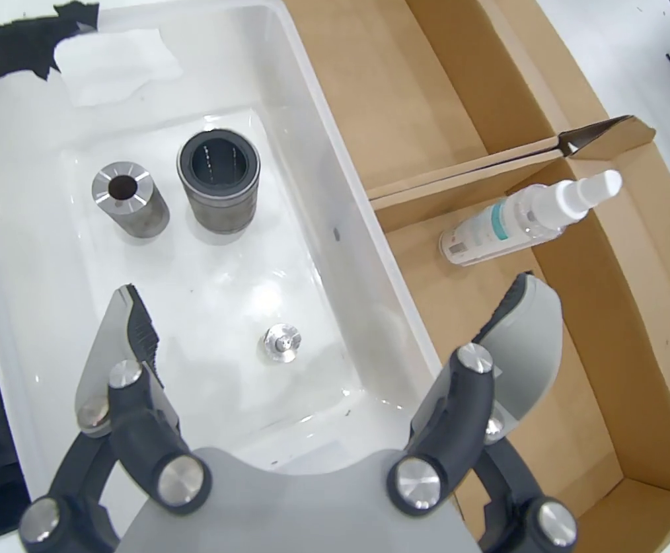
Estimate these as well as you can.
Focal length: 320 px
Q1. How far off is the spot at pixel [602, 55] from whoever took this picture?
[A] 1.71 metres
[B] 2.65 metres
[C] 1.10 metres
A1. A

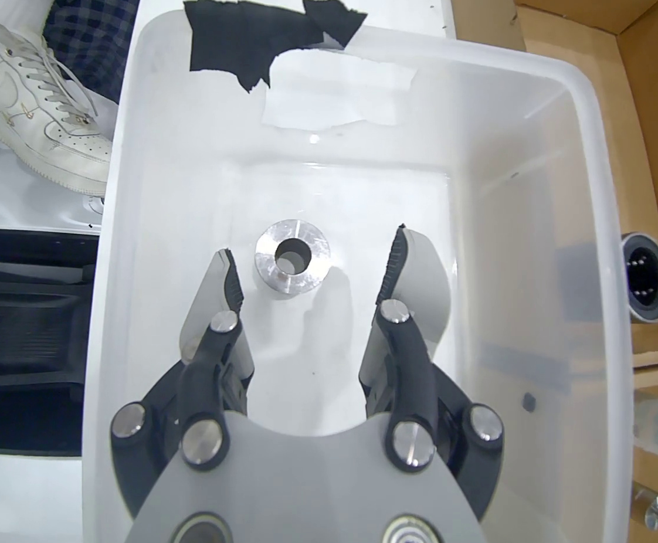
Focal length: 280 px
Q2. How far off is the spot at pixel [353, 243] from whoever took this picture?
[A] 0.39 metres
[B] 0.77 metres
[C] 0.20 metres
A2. C

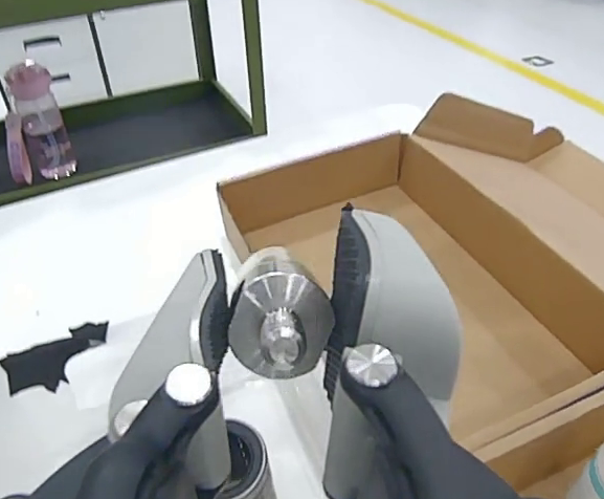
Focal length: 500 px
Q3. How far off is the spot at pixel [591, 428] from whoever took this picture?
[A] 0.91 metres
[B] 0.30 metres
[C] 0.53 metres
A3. B

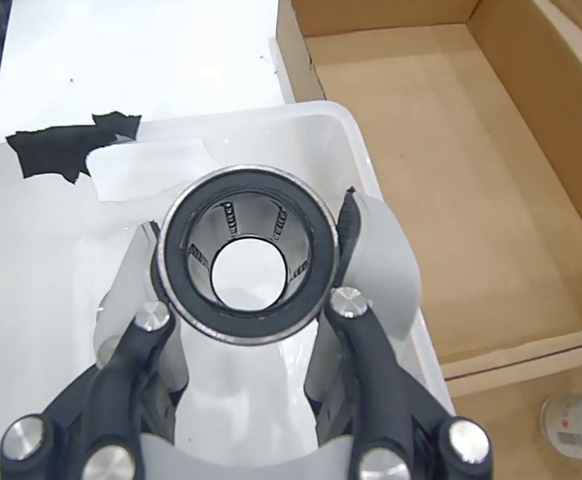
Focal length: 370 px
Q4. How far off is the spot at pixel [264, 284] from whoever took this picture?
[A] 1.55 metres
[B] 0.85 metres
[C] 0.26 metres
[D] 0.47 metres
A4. C

